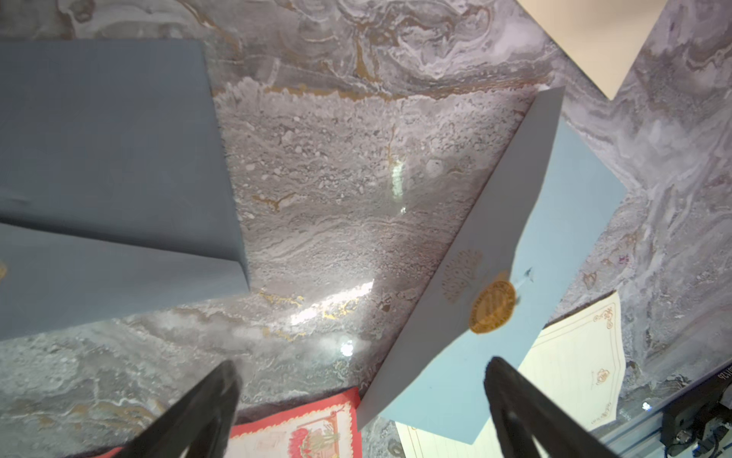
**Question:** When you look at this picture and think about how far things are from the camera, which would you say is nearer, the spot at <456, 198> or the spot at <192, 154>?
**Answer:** spot at <192, 154>

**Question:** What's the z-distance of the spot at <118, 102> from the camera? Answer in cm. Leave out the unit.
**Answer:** 10.6

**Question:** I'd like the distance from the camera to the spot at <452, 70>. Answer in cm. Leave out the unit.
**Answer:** 13.8

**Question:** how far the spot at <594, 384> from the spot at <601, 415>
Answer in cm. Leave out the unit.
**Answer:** 4.5

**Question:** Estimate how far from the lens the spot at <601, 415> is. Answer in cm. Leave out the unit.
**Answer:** 25.4

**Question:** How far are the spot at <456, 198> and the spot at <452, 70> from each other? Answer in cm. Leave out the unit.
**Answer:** 6.6

